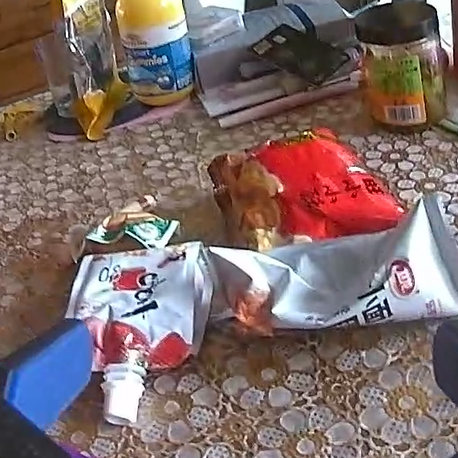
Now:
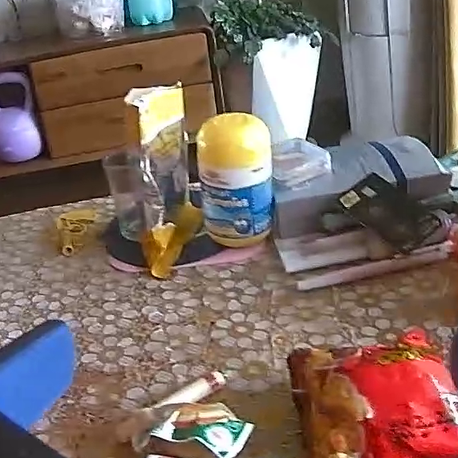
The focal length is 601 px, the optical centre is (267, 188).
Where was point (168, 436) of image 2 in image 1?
[100, 238]
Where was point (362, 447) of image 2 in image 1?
[278, 221]
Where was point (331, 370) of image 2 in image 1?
[244, 162]
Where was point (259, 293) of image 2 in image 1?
[185, 136]
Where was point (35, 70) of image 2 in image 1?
out of view
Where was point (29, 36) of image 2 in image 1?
out of view
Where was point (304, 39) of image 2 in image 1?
out of view
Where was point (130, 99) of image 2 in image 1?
out of view
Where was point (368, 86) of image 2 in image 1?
out of view
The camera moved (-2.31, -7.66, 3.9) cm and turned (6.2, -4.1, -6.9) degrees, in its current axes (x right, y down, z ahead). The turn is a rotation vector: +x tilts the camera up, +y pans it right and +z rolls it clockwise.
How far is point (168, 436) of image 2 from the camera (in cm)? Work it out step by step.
Match in image 1: (100, 238)
Lens distortion: too large to triangulate
Estimated depth ≈ 29.3 cm
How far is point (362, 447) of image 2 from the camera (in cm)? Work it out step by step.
Match in image 1: (278, 221)
Lens distortion: too large to triangulate
Estimated depth ≈ 27.9 cm
